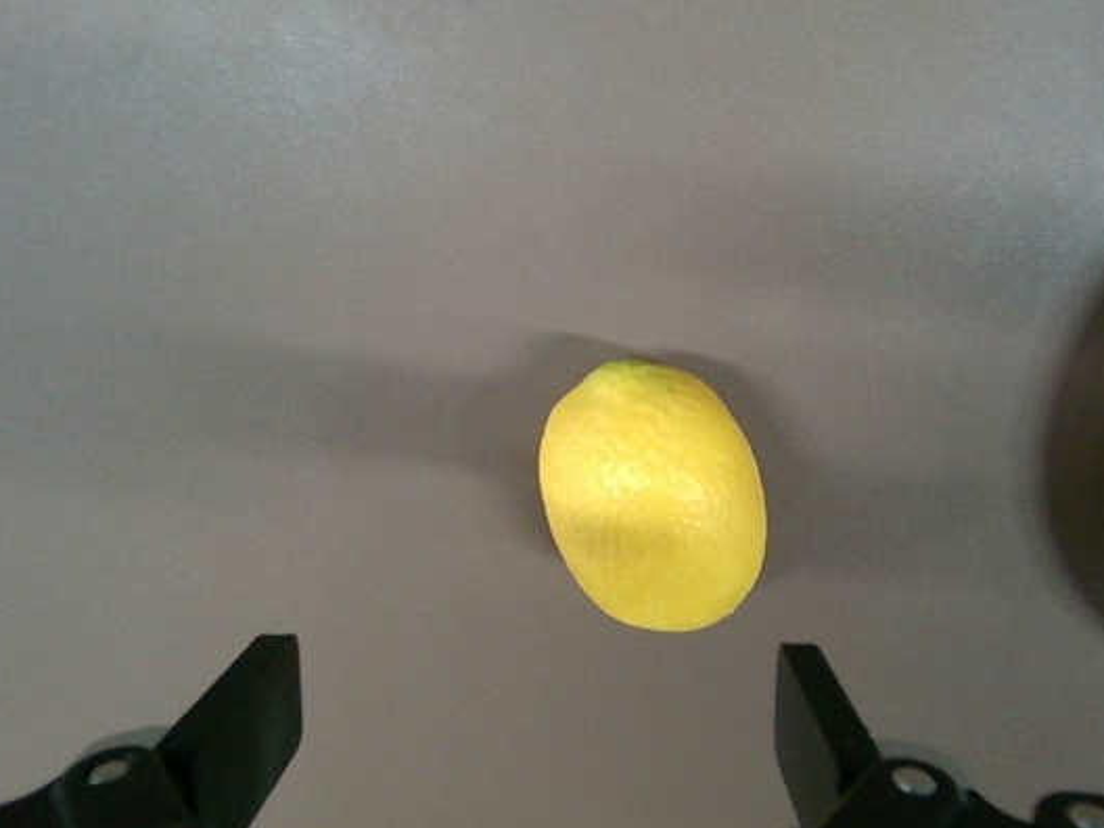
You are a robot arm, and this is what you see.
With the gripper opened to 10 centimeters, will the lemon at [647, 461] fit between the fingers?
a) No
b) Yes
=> b) Yes
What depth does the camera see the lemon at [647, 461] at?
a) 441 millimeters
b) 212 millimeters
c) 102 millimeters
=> b) 212 millimeters
